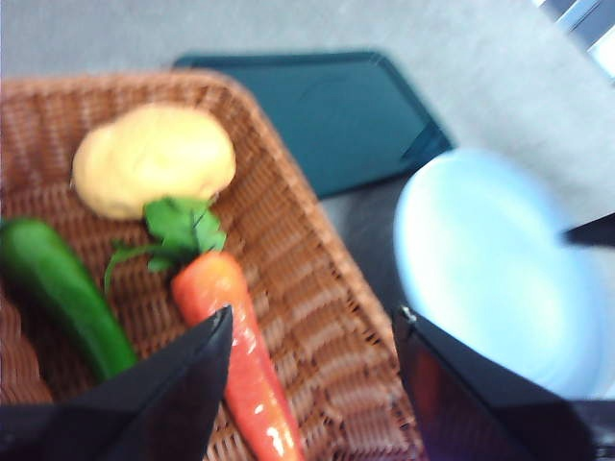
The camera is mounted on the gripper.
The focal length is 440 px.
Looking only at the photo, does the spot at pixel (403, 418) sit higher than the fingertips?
No.

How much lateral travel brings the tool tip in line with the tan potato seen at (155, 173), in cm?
Roughly 8.9 centimetres left for the tan potato seen at (155, 173).

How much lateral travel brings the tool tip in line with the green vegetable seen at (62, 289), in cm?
Roughly 12.3 centimetres left for the green vegetable seen at (62, 289).

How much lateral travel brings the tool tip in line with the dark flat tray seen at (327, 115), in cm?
Roughly 1.2 centimetres right for the dark flat tray seen at (327, 115).

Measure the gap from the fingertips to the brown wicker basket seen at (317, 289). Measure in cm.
The brown wicker basket seen at (317, 289) is 13.7 centimetres away.

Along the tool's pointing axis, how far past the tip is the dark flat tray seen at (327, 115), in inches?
13.0 inches in the pointing direction.

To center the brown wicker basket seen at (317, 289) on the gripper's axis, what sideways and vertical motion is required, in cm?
The alignment correction needed for the brown wicker basket seen at (317, 289) in the gripper frame is 0.2 centimetres right and 5.7 centimetres down.

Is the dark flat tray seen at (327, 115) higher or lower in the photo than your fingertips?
In the photo, the dark flat tray seen at (327, 115) appears higher than the fingertips.

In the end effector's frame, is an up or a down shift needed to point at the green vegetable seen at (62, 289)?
In gripper coordinates, pointing straight at the green vegetable seen at (62, 289) requires the gripper to move down.

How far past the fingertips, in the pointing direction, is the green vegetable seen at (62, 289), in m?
0.076 metres along the approach axis.

